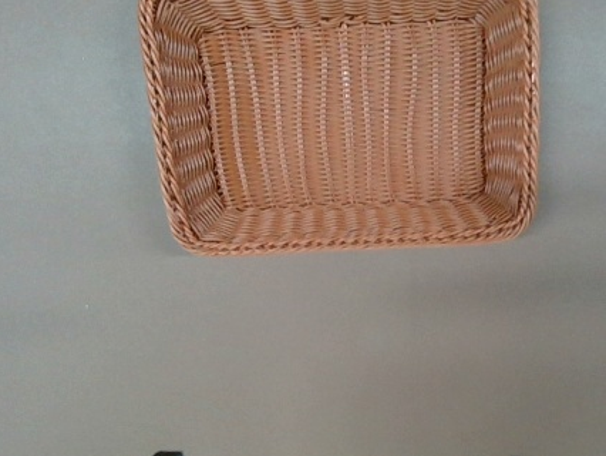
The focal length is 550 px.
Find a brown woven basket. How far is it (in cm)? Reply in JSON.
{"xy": [352, 104], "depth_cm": 55.0}
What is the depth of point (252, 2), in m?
0.495
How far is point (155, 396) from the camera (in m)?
0.616
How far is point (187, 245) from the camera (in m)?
0.517
